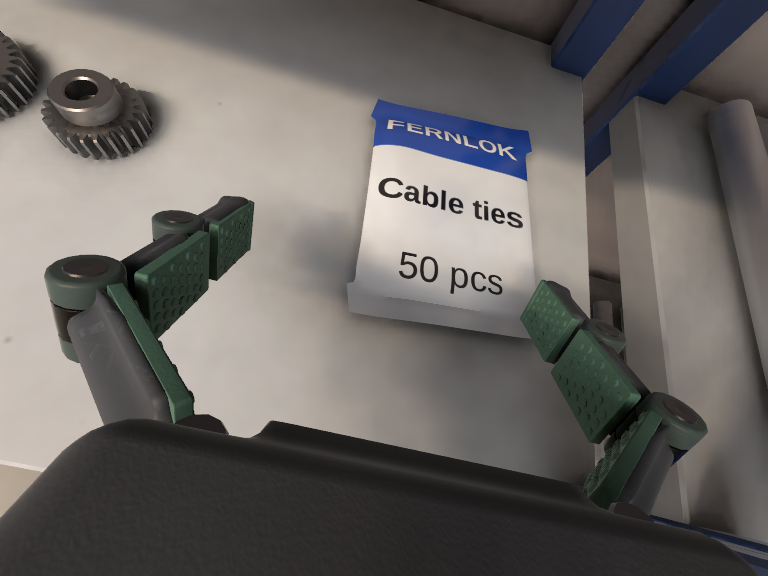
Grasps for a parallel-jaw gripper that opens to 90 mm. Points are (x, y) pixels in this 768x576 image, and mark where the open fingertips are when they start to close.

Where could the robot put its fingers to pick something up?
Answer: [[37, 148], [165, 104]]

